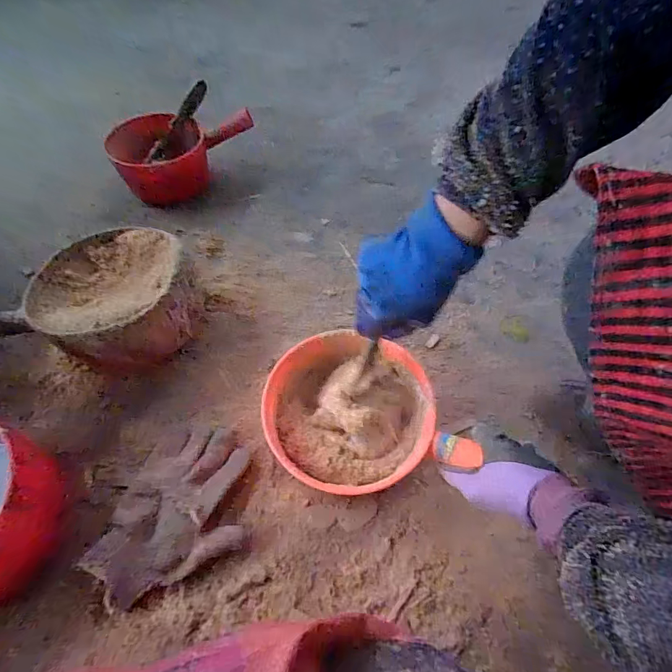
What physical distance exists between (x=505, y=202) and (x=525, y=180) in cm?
2.1

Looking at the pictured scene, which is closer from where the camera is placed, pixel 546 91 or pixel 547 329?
pixel 546 91

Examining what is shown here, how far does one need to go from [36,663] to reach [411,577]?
393 mm

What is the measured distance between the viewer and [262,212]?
0.777 metres

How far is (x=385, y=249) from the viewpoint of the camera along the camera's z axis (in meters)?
0.344

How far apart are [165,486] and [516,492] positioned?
38.9 centimetres

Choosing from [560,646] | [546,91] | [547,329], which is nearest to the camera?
[546,91]

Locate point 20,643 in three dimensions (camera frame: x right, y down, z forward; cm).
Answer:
(-32.7, 31.8, 40.5)

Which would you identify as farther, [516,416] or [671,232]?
[516,416]

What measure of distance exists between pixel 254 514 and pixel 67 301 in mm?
402

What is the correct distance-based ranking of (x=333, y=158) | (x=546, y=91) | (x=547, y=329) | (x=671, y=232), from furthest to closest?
(x=333, y=158) → (x=547, y=329) → (x=546, y=91) → (x=671, y=232)

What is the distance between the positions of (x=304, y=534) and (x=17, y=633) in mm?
311

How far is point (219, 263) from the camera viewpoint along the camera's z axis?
68.4 cm

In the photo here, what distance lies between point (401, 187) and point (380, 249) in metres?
0.541

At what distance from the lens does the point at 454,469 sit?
15.88 inches

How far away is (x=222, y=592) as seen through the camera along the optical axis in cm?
41.9

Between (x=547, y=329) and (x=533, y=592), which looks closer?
(x=533, y=592)

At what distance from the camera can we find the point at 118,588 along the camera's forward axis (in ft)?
1.324

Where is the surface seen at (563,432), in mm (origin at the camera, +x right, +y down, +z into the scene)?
(301, 127, 505)

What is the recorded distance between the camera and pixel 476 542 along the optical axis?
447mm

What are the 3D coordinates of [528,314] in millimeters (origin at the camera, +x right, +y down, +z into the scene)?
(320, -37, 633)

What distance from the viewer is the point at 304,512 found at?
1.541ft

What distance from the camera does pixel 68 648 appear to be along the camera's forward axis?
1.312 feet
